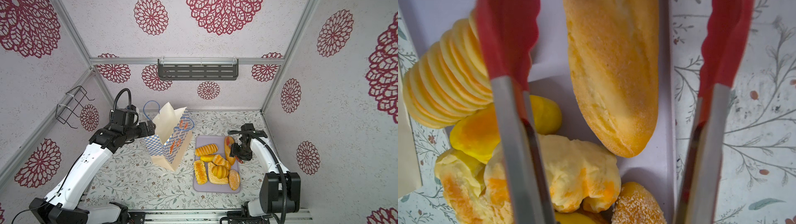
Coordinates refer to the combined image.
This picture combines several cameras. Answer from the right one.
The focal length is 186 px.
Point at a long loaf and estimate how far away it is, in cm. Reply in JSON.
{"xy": [613, 60], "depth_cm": 12.1}
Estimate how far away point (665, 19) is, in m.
0.15
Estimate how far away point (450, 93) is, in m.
0.16
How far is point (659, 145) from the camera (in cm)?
18.8
